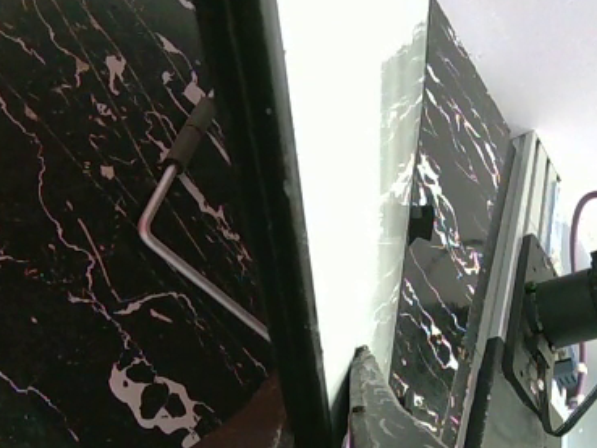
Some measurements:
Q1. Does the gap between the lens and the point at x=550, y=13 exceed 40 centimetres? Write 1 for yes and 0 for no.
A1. 1

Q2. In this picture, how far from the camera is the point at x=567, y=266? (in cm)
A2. Roughly 72.8 centimetres.

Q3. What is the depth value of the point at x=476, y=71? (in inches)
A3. Roughly 27.8 inches from the viewpoint.

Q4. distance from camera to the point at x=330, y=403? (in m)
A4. That's 0.096 metres.

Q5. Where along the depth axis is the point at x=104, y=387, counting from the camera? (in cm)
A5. Roughly 23.5 centimetres from the viewpoint.

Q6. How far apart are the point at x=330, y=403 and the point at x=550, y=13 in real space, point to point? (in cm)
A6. Roughly 71.8 centimetres.

